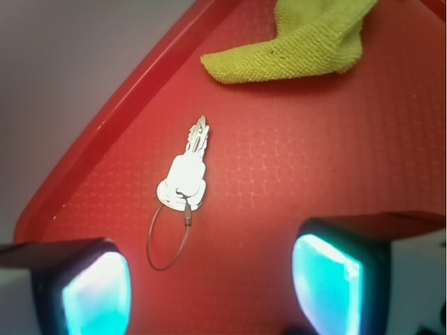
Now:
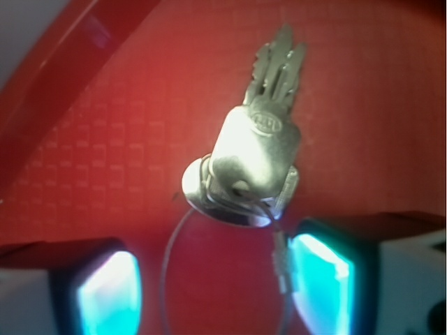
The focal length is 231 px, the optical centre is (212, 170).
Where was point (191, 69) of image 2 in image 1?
[162, 136]
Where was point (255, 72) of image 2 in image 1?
[189, 139]
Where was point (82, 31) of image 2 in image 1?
[111, 120]
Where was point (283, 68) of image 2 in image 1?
[198, 137]
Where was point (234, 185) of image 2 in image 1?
[176, 189]
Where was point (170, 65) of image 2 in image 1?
[152, 134]
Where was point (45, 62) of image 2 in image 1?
[94, 134]
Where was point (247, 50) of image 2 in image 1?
[187, 127]
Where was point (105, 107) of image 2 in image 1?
[122, 154]
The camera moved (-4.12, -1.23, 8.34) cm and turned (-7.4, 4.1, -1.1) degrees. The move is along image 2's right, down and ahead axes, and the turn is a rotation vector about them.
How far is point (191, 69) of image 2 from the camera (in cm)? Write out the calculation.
Same point in image 1: (162, 136)
Lens distortion: small
Without the rotation = (162, 136) rotated by (7.4, -4.1, 1.1) degrees = (144, 103)
Disparity in x = 144 − 191 = -47 px
Pixels from centre = 144 − 212 = -68 px
Depth = (focal length × move right − pixels from centre × move ahead) / disparity = (231 × (-4.12) − (-68) × 8.34) / (-47) = (-951.72 − (-567.12)) / (-47) = -384.6 / (-47) = 8.2 cm
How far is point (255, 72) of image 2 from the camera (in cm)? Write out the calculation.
Same point in image 1: (189, 139)
Lens distortion: small
Without the rotation = (189, 139) rotated by (7.4, -4.1, 1.1) degrees = (172, 107)
Disparity in x = 172 − 255 = -83 px
Pixels from centre = 172 − 212 = -40 px
Depth = (focal length × move right − pixels from centre × move ahead) / disparity = (231 × (-4.12) − (-40) × 8.34) / (-83) = (-951.72 − (-333.6)) / (-83) = -618.12 / (-83) = 7.4 cm
